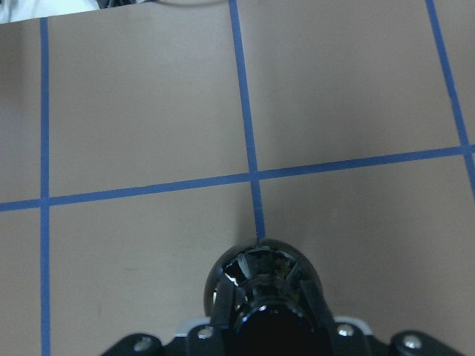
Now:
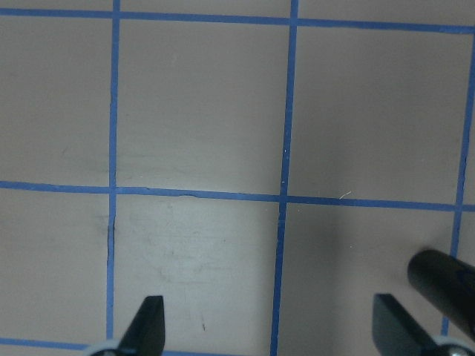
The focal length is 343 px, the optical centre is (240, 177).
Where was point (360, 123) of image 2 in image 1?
out of view
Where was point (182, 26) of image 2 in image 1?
[336, 176]
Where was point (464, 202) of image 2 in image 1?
out of view
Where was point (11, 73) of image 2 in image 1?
[130, 267]
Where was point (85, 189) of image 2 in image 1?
out of view
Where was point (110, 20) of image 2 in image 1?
[248, 183]
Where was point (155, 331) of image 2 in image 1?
on the gripper
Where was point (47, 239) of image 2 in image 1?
out of view
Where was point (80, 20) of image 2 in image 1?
[212, 189]
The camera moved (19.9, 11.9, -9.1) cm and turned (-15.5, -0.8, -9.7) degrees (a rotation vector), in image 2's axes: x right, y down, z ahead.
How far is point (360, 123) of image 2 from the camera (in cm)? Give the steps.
Match in image 1: out of view, so can't triangulate
Depth by eye ~ 46.6 cm
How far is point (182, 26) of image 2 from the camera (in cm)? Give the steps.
Match in image 1: (336, 176)
Lens distortion: small
Corrected for the turn = (336, 176) rotated by (15.5, 0.8, 9.7) degrees = (351, 99)
Shift in x = 351 - 182 = 169 px
Pixels from centre = 351 - 240 = 111 px
Depth = (focal length * move right - pixels from centre * move ahead) / shift = (343 * 19.9 - 111 * (-9.1)) / 169 = (6825.7 - (-1010.1)) / 169 = 7835.8 / 169 = 46.4 cm
